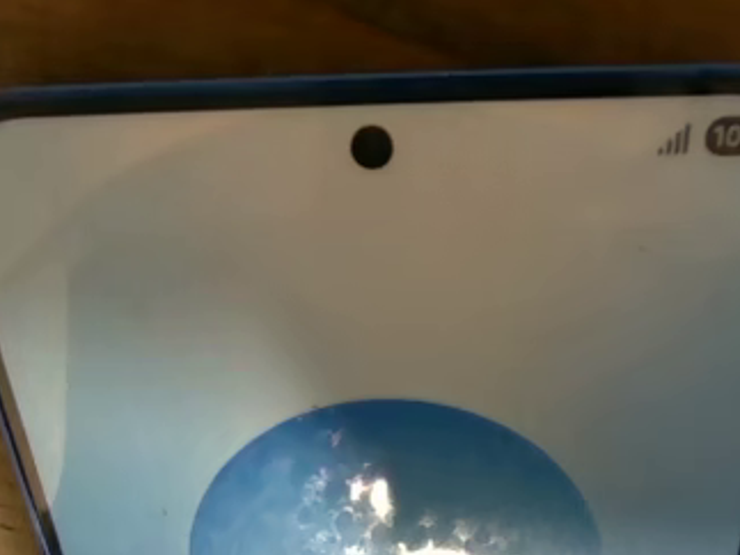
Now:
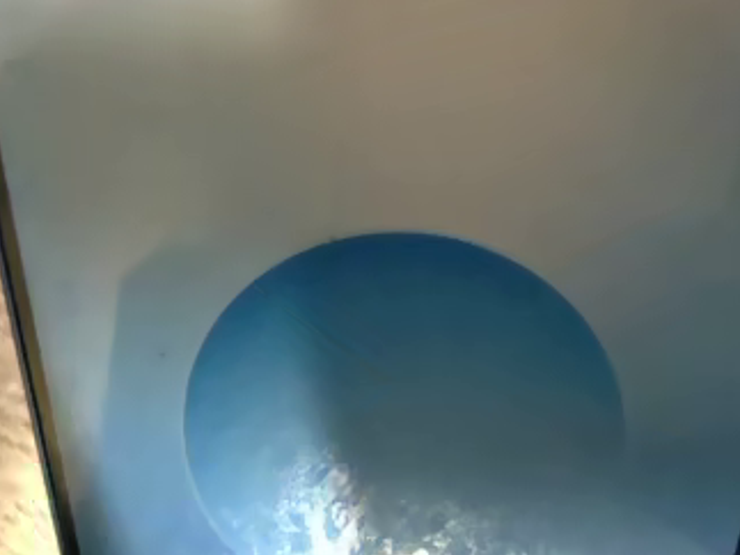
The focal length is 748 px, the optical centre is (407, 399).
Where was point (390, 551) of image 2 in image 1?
moved
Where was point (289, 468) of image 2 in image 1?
moved
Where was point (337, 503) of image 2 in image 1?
moved
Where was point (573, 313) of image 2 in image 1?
moved
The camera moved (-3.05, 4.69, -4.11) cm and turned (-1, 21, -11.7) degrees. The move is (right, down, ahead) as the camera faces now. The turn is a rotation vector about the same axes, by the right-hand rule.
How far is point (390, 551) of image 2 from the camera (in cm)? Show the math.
Same point in image 1: it moved, so can't triangulate
Depth ~ 8.0 cm
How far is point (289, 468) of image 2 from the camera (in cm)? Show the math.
Same point in image 1: it moved, so can't triangulate
Depth ~ 7.8 cm
